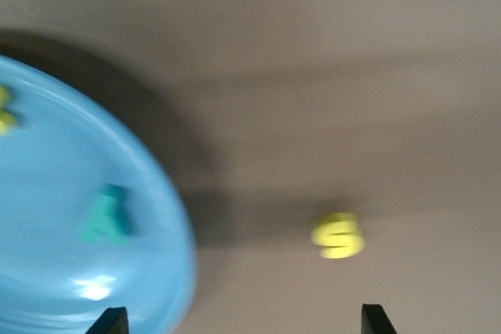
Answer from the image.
### Say the depth of the blue plate @ (34, 251).
[1] 92.8 cm
[2] 11.1 cm
[3] 45.7 cm
[4] 22.5 cm
[4] 22.5 cm

### is the gripper right of the blue plate @ (34, 251)
[1] Yes
[2] No
[1] Yes

### Find the gripper-frame vertical offset from the pointing axis to the blue plate @ (34, 251). [centimeters]
0.6 cm up

